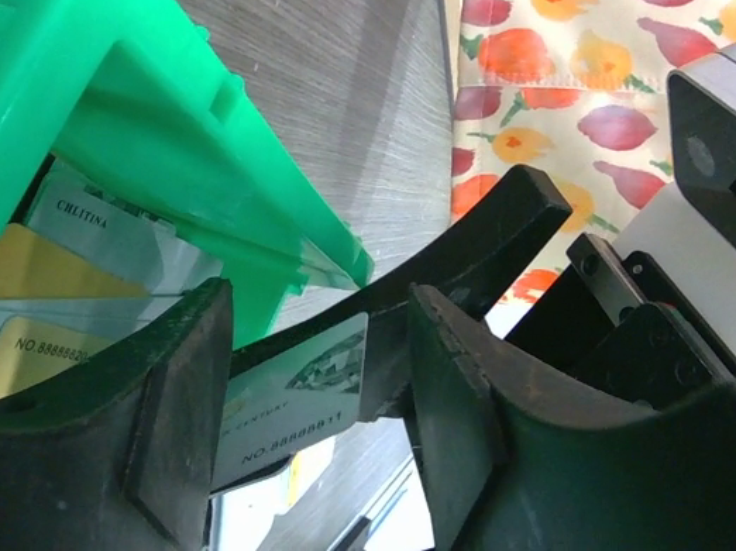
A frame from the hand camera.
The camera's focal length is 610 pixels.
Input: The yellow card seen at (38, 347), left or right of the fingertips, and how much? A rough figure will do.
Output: Left 3 in.
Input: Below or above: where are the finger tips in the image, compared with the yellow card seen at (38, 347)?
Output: Above.
